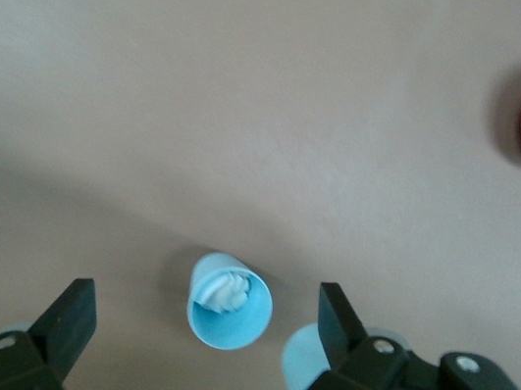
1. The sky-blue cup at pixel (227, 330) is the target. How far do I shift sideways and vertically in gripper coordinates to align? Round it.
It's 0.01 m right and 0.13 m down in the gripper's frame.
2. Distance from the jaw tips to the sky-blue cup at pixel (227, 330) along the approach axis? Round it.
Something like 0.20 m.
